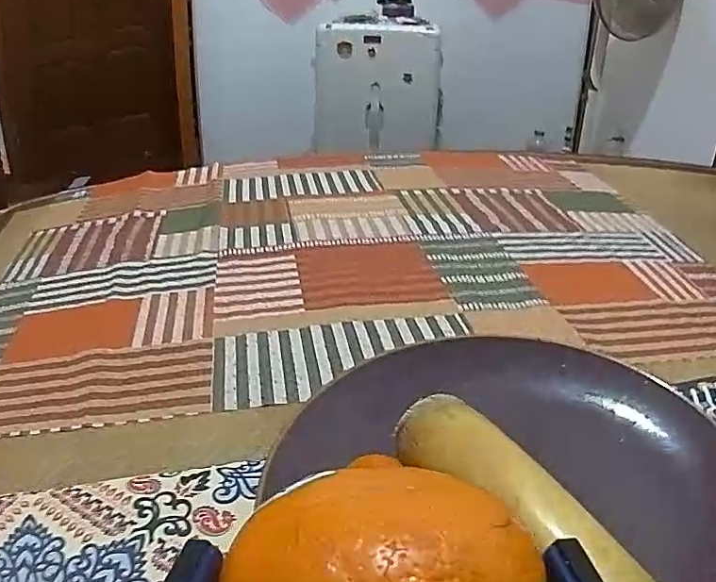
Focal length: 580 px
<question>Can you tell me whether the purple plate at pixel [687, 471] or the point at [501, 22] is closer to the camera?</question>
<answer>The purple plate at pixel [687, 471]</answer>
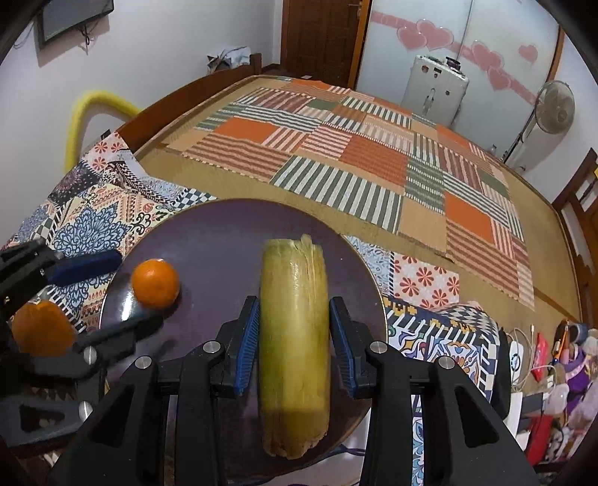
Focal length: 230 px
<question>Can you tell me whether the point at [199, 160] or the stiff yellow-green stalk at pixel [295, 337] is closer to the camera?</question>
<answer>The stiff yellow-green stalk at pixel [295, 337]</answer>
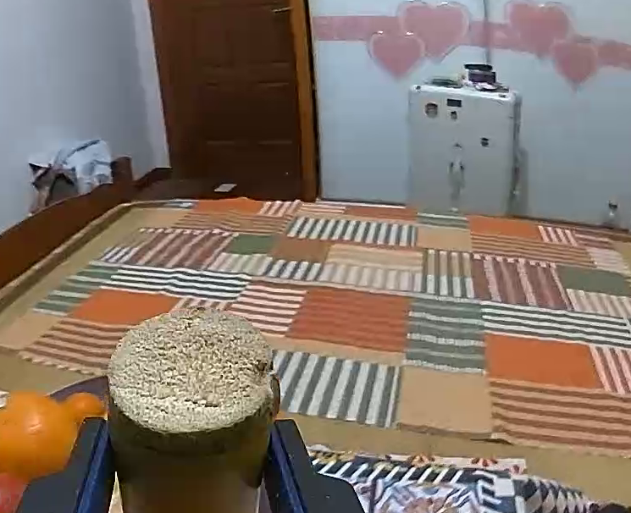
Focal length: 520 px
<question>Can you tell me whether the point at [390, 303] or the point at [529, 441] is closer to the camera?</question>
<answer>The point at [529, 441]</answer>
